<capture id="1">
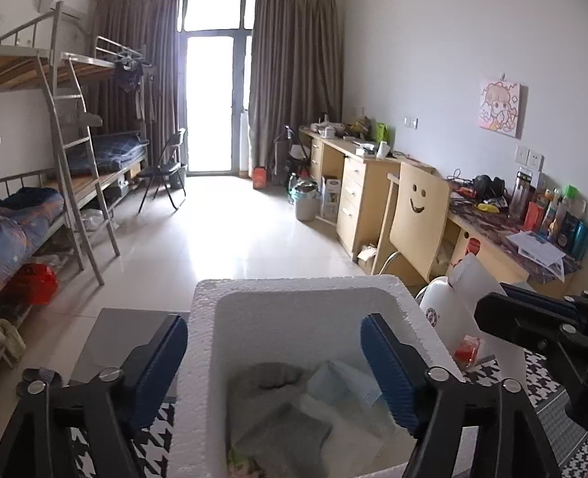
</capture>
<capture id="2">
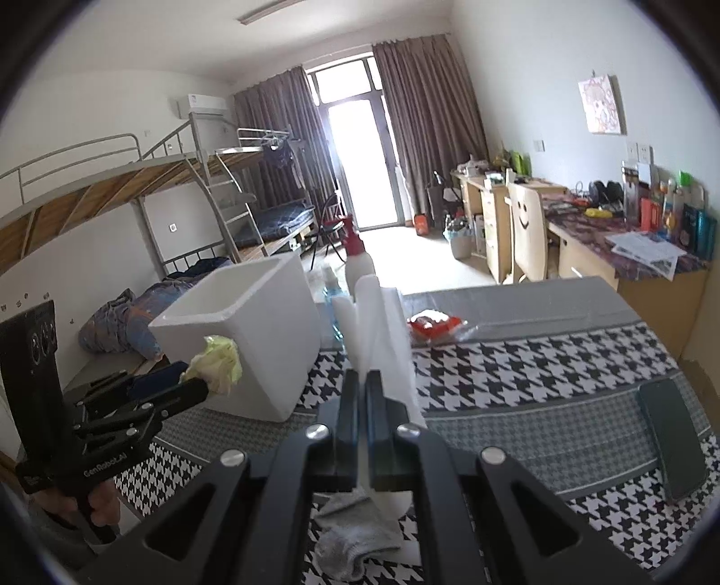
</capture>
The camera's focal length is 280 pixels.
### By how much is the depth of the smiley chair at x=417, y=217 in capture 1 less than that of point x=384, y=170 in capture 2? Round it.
2.33 m

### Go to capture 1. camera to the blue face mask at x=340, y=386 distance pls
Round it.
0.24 m

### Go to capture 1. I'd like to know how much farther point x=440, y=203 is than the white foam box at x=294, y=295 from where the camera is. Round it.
0.75 m

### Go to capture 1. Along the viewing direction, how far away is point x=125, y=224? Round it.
2.20 m

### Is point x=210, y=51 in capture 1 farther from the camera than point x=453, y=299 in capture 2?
yes

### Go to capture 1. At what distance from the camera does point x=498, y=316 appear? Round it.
0.09 m

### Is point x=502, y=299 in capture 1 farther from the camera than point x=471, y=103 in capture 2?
no

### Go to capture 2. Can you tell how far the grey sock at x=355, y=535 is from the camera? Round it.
0.16 m

